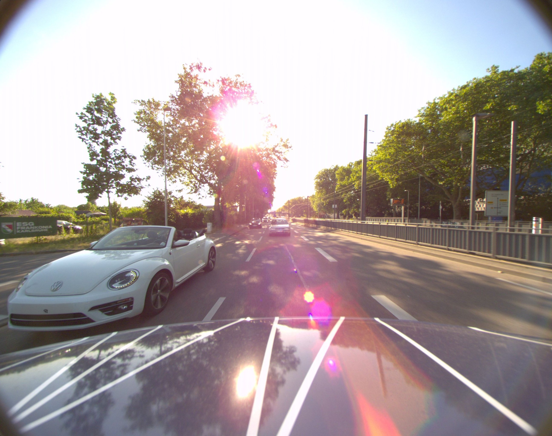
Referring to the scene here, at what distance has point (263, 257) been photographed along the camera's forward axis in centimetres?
800

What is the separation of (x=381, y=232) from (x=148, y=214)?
22.5 meters

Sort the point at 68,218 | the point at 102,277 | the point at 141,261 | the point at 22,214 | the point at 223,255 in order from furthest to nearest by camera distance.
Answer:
1. the point at 68,218
2. the point at 22,214
3. the point at 223,255
4. the point at 141,261
5. the point at 102,277

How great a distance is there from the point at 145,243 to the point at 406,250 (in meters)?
9.70

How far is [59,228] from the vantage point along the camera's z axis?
35.7 ft

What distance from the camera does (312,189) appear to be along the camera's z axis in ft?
256

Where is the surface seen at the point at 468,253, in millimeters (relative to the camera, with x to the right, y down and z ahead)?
(6237, 1088, 6322)

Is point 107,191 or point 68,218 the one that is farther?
point 68,218

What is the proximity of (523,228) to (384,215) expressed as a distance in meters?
52.6

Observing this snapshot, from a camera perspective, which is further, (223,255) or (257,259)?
(223,255)

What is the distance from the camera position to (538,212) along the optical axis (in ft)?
101

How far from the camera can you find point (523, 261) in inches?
196

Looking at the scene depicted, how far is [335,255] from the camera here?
8076mm

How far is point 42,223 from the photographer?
1009cm

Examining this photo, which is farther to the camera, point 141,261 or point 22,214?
point 22,214

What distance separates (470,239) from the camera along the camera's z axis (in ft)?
20.8

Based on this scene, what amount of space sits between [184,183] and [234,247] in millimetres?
18299

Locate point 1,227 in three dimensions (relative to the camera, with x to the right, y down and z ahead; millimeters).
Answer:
(-12184, 343, 8560)

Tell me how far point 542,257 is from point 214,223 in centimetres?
2325

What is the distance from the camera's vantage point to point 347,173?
2286 inches

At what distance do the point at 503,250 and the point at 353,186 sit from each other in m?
53.1

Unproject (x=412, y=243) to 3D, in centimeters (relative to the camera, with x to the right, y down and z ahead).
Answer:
(611, 106, 875)

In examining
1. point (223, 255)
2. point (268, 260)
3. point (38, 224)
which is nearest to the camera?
point (268, 260)
